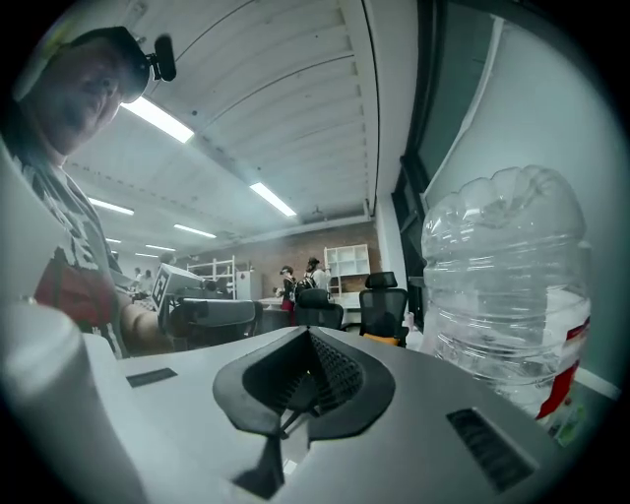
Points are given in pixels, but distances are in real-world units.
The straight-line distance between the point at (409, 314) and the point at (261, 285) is 3.5m.
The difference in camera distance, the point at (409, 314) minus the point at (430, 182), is 0.6m.
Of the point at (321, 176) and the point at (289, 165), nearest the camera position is the point at (289, 165).
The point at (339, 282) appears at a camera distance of 3.4m.
